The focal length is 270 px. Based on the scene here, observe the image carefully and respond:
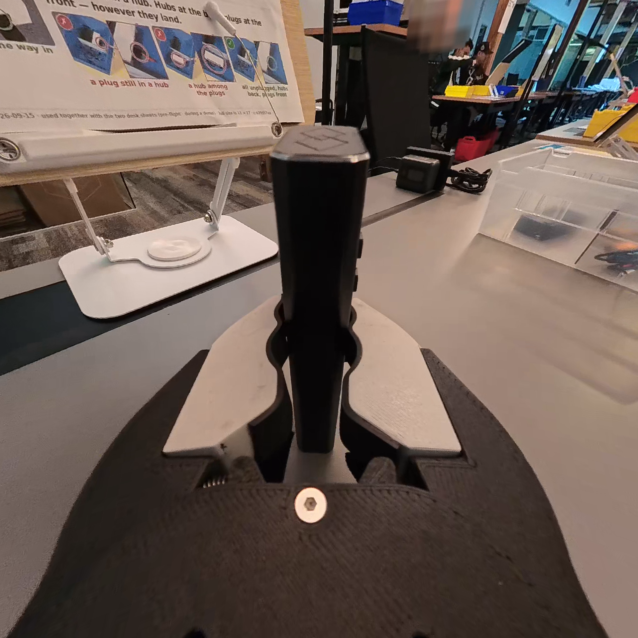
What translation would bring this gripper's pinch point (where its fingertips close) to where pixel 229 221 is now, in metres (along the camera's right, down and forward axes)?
(-0.140, -0.143, 0.276)

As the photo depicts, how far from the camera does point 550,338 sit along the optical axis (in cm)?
26.0

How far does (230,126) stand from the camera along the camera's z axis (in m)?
0.233

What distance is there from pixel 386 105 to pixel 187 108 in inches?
32.19

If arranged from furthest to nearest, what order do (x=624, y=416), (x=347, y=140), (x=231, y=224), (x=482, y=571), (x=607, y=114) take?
(x=607, y=114) > (x=231, y=224) > (x=624, y=416) > (x=347, y=140) > (x=482, y=571)

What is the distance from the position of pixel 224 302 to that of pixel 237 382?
21.5 centimetres

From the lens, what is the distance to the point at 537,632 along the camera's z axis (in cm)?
3.7

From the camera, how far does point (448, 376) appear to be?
82mm

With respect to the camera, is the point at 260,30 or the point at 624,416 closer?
the point at 624,416

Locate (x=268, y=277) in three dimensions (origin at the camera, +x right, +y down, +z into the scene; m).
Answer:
(-0.060, -0.049, 0.317)

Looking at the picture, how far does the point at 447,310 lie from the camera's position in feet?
0.940

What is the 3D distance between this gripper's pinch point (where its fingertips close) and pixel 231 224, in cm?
32.8

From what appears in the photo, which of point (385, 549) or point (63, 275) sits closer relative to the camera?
point (385, 549)

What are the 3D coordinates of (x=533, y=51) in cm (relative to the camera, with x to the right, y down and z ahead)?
(344.1, -428.9, 429.4)

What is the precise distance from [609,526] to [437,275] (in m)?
0.255

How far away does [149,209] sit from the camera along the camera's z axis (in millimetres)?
2249

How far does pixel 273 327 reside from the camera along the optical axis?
104mm

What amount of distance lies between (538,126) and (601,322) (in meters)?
6.902

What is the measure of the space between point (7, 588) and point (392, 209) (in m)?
0.577

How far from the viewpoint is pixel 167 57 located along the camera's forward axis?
0.201 metres

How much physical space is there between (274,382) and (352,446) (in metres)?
0.029

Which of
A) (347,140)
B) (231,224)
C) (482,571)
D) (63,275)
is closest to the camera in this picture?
(482,571)

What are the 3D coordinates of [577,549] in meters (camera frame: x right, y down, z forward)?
(0.137, 0.122, 0.142)

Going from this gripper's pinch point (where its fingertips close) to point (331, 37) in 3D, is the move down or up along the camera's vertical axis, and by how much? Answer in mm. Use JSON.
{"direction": "up", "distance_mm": 1505}

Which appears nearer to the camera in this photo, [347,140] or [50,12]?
[347,140]

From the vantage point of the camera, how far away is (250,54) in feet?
0.781

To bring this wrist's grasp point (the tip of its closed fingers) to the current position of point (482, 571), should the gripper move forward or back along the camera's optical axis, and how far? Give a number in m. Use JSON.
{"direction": "back", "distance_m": 0.102}
